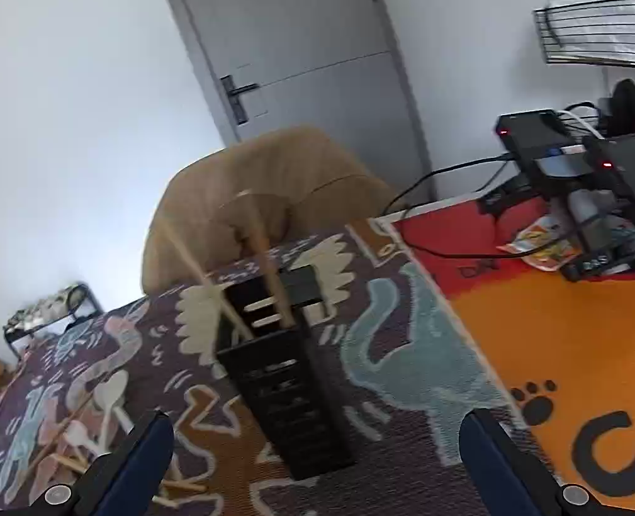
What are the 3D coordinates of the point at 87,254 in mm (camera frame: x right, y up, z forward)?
(-1232, 54, 1824)

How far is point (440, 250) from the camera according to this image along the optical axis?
0.463 m

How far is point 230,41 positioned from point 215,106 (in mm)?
311

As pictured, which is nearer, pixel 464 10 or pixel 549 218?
pixel 549 218

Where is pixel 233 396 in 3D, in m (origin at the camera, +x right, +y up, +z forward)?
(-0.079, -0.127, 0.337)

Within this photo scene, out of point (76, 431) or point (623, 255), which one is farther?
point (76, 431)

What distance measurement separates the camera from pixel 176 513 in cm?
23.1

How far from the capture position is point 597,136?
378 mm

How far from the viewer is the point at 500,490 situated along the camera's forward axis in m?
0.072

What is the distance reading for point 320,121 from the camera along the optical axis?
1.703 meters

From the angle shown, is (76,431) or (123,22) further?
(123,22)

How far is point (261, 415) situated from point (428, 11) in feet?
4.564

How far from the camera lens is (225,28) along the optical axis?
4.825ft

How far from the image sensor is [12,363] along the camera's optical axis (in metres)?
2.041

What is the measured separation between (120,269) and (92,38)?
122.1cm

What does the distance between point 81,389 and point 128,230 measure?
1.560 meters

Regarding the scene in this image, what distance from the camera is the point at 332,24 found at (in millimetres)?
1517

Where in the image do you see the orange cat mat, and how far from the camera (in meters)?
(593, 355), 0.247 meters
